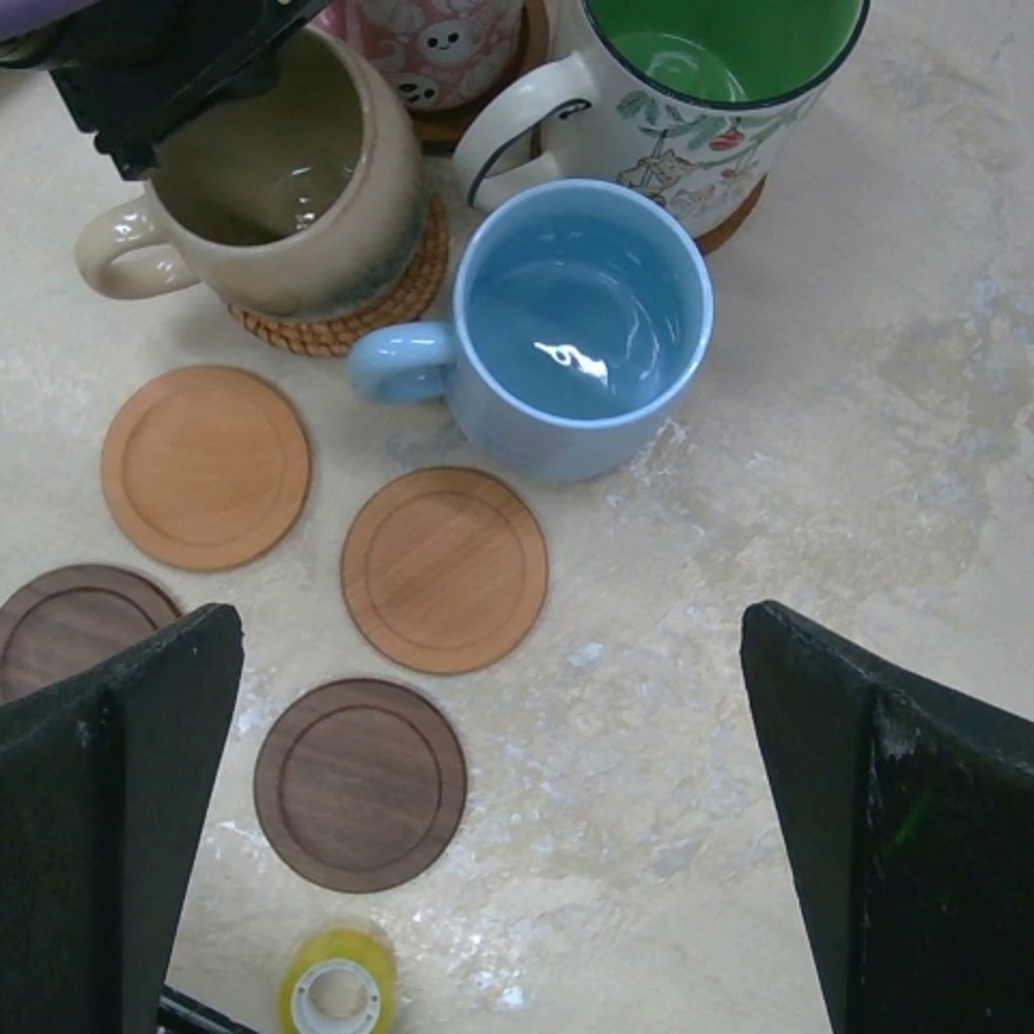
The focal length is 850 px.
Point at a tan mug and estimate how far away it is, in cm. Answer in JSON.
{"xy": [283, 199], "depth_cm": 36.4}
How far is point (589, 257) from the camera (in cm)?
34.9
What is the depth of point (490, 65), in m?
0.358
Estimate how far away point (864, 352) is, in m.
0.395
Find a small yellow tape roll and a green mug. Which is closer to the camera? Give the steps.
Small yellow tape roll: pixel (341, 979), depth ≈ 35.1 cm
Green mug: pixel (666, 98), depth ≈ 27.1 cm
Comparison: 27.1 < 35.1
Closer to the camera: green mug
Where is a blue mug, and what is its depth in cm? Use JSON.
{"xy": [571, 345], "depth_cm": 37.7}
